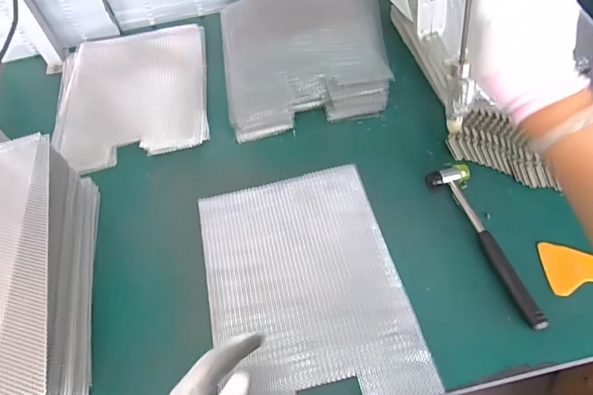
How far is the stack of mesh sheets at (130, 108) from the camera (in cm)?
77.1
